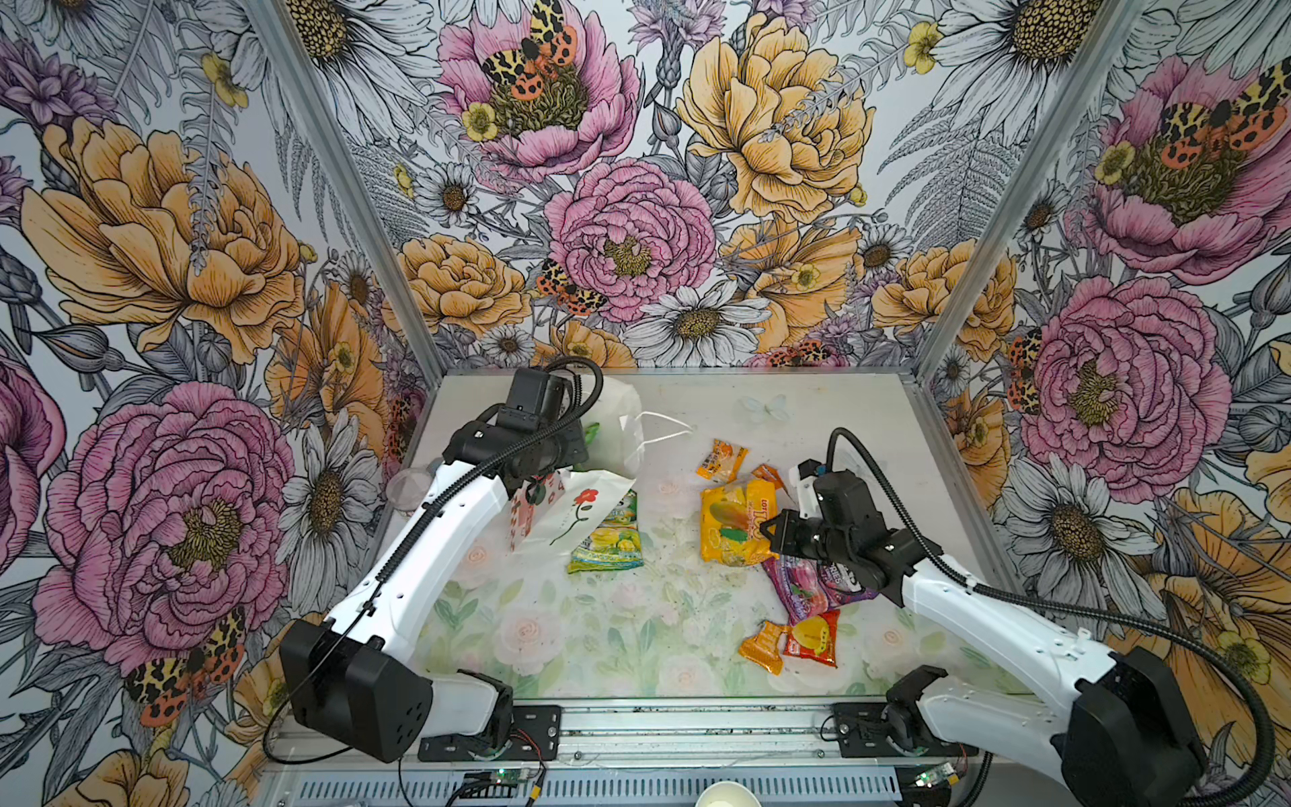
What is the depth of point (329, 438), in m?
0.865
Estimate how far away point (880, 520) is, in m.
0.652
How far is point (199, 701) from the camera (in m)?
0.621
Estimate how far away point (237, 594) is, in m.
0.675
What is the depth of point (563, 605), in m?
0.876
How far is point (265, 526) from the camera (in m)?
0.722
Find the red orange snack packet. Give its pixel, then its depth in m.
(815, 636), 0.830 m
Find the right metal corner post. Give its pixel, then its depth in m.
(985, 243), 1.005 m
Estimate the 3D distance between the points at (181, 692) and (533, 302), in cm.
82.0
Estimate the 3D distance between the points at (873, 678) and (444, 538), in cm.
70.4
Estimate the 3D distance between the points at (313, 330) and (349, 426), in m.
0.185
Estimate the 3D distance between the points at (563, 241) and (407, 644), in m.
0.791
